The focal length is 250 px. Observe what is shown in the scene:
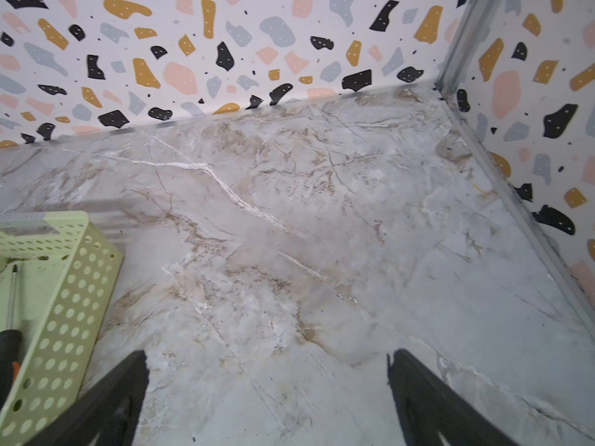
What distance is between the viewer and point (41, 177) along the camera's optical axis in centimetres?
40.8

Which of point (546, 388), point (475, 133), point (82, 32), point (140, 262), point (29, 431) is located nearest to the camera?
point (29, 431)

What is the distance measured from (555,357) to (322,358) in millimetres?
220

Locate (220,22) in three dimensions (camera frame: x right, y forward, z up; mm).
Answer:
(-124, 382, 296)

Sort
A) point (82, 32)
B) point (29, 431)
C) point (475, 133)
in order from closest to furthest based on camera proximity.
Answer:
point (29, 431)
point (82, 32)
point (475, 133)

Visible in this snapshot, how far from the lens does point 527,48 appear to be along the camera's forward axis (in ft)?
1.24

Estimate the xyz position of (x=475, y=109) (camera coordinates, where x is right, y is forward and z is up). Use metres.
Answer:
(0.310, 0.480, 0.187)

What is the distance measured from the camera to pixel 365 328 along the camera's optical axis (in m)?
0.28

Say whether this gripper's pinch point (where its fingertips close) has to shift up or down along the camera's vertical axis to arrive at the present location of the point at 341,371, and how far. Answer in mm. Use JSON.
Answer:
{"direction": "down", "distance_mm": 91}

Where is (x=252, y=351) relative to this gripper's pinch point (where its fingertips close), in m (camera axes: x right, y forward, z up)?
(-0.040, 0.176, -0.082)

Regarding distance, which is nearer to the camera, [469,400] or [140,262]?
[469,400]

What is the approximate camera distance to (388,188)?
0.37 meters

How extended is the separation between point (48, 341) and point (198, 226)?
0.639ft

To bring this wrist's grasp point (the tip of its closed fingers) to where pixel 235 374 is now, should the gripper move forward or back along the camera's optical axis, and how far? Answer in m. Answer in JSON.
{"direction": "forward", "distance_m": 0.165}

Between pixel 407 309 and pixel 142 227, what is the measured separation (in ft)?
1.21

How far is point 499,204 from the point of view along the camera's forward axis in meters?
0.35

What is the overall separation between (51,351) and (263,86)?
473 mm

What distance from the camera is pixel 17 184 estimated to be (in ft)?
1.32

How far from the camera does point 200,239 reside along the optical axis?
0.34 meters

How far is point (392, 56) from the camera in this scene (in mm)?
472

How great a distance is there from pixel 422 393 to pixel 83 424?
9.5 cm

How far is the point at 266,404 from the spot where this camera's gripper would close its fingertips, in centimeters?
19.5

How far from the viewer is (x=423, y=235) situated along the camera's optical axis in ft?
1.10

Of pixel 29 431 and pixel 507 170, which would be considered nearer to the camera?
pixel 29 431

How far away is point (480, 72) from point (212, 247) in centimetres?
51.7

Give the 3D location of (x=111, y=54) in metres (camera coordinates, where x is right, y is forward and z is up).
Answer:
(-0.315, 0.385, 0.266)
